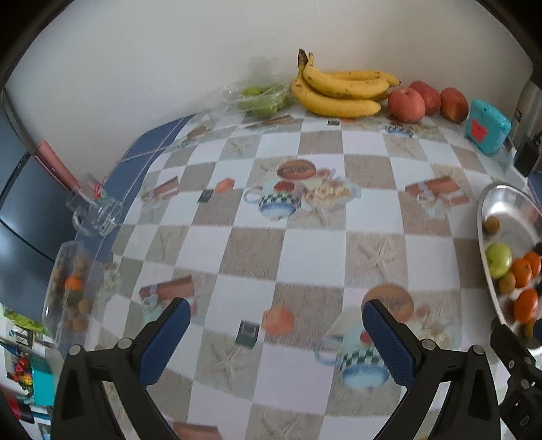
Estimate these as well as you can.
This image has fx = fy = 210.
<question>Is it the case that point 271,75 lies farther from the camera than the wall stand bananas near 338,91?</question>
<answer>Yes.</answer>
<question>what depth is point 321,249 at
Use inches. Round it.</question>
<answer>8</answer>
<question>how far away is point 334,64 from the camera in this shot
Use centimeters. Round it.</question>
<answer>32</answer>
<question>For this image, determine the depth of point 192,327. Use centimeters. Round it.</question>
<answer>20</answer>
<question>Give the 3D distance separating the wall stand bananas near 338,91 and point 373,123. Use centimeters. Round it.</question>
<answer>8</answer>
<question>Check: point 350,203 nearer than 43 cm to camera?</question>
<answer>Yes.</answer>
